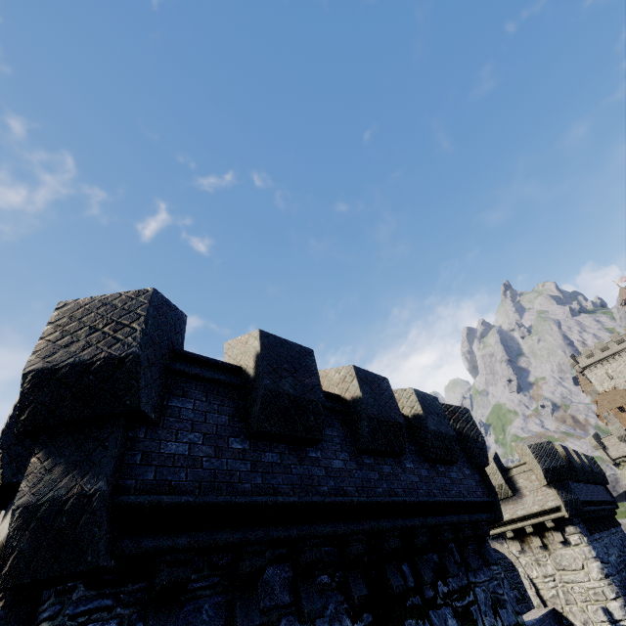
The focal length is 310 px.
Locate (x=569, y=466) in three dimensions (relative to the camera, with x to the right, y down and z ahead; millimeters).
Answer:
(13651, 8138, 16641)

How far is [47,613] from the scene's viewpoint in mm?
3064

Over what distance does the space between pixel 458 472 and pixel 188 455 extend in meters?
7.60

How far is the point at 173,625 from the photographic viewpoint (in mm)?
3223

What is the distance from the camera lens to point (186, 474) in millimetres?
3826

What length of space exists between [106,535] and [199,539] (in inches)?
39.1

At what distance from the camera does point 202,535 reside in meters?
3.63

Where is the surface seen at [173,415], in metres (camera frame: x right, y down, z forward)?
(-1.85, 1.36, 4.16)

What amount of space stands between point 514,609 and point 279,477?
7.46 metres

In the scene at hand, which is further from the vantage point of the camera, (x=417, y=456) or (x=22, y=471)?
(x=417, y=456)

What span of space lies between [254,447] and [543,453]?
57.2 ft

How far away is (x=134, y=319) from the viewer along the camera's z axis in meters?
4.12

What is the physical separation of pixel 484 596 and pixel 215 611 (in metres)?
6.62

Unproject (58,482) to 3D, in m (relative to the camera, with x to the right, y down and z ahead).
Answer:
(-2.57, 1.71, 3.16)

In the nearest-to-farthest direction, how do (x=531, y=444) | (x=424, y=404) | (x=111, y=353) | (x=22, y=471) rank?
1. (x=111, y=353)
2. (x=22, y=471)
3. (x=424, y=404)
4. (x=531, y=444)

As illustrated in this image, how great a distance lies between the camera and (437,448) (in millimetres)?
7785

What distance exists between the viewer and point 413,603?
5.56m

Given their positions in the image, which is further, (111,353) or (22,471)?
(22,471)

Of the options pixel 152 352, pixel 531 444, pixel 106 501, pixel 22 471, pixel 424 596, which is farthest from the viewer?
pixel 531 444

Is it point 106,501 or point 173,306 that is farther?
point 173,306

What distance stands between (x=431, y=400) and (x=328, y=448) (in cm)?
444

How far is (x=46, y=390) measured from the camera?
11.8 feet

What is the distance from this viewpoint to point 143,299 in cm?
436
